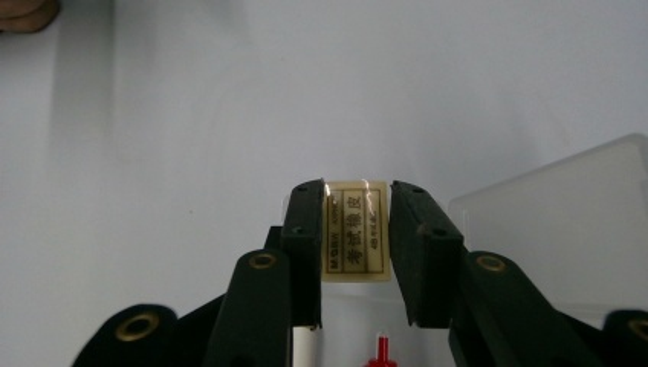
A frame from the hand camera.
Question: Work out how far the surface at x=414, y=40 is from the camera's viewpoint.
Answer: 20.0 centimetres.

Question: Of the surface at x=266, y=74 and the cream eraser located at x=355, y=230, which has the smaller depth?
Answer: The cream eraser located at x=355, y=230.

Question: Checking: how far is the surface at x=555, y=213 from my camera right now?
Answer: 15.8 centimetres.

Question: Distance, the surface at x=414, y=40 to the surface at x=266, y=74?
Answer: 9.2 centimetres.

Question: Let me know the depth of the surface at x=531, y=202.
Answer: 16.0 centimetres.

